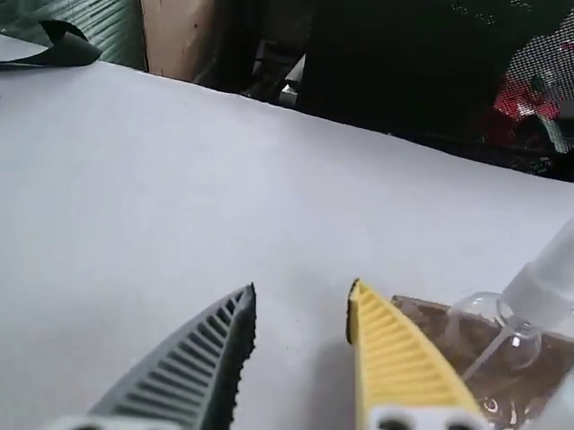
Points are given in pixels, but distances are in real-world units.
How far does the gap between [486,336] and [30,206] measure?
302mm

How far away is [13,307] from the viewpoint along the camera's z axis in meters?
0.241

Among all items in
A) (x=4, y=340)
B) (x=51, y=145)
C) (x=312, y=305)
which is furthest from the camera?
(x=51, y=145)

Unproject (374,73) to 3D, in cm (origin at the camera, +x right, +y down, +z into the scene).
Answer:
(11.6, -18.8, 53.4)

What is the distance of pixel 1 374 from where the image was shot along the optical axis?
0.216 metres

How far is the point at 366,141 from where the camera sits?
16.88 inches

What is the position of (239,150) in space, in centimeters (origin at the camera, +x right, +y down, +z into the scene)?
(-4.3, -6.3, 38.0)

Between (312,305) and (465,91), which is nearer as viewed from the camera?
(312,305)

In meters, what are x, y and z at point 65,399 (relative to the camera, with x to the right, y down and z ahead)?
(-0.116, 0.097, 0.214)

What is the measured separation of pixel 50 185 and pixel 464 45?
0.461 m

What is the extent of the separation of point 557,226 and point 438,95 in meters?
0.232

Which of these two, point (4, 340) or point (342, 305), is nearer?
point (4, 340)

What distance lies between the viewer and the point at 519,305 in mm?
167

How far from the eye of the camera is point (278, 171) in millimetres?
369

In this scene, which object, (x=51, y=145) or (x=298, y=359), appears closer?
(x=298, y=359)

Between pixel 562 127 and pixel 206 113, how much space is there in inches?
18.92

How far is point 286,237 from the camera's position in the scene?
0.317 metres

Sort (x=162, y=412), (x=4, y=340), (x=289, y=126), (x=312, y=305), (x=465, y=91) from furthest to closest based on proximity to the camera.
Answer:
(x=465, y=91), (x=289, y=126), (x=312, y=305), (x=4, y=340), (x=162, y=412)

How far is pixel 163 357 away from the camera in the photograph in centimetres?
9.1

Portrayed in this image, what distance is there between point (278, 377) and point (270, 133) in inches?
9.60

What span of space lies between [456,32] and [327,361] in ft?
1.346

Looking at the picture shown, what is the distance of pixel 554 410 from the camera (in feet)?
0.359

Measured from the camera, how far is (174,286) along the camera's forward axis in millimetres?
270
